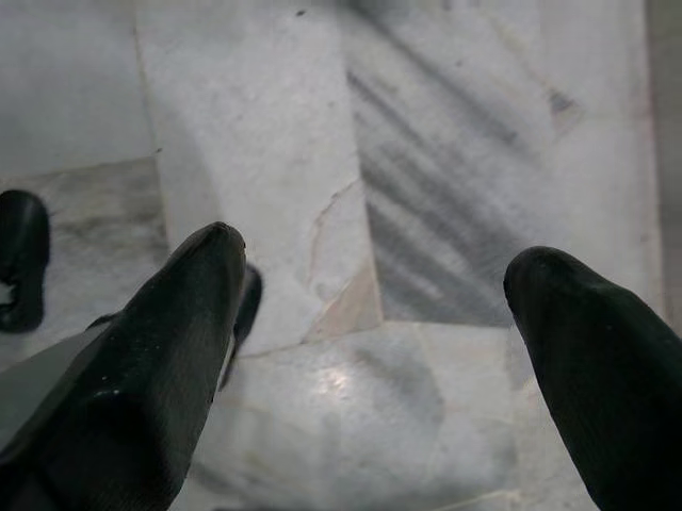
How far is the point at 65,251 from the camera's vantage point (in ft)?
1.923

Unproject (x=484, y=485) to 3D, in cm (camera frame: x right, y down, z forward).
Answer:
(22.7, 37.2, 68.3)

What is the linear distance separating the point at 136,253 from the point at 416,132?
436 millimetres

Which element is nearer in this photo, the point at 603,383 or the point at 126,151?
the point at 603,383

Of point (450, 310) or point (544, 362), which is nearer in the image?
point (544, 362)

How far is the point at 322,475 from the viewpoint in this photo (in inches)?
25.22

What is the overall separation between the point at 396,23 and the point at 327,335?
0.466 m

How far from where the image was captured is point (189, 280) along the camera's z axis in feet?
0.247

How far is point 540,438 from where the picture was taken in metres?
0.693

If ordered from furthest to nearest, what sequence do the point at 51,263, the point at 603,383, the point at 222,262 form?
the point at 51,263 > the point at 222,262 > the point at 603,383

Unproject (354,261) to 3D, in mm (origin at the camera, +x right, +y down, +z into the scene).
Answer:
(19, 14, 632)

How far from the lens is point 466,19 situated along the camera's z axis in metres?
0.641

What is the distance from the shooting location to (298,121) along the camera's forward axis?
2.011 ft

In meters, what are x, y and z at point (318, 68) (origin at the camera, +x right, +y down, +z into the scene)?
(-0.033, -0.261, 0.612)

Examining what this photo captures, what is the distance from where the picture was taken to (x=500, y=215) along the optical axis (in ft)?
2.185

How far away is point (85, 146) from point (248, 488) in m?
0.531

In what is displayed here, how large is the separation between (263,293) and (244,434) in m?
0.206

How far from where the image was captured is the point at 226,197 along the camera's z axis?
0.607 m

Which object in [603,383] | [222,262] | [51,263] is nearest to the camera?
[603,383]

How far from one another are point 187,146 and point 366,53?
0.942ft

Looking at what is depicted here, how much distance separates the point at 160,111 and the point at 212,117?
0.230 ft

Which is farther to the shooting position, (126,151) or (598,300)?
(126,151)

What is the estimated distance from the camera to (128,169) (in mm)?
589
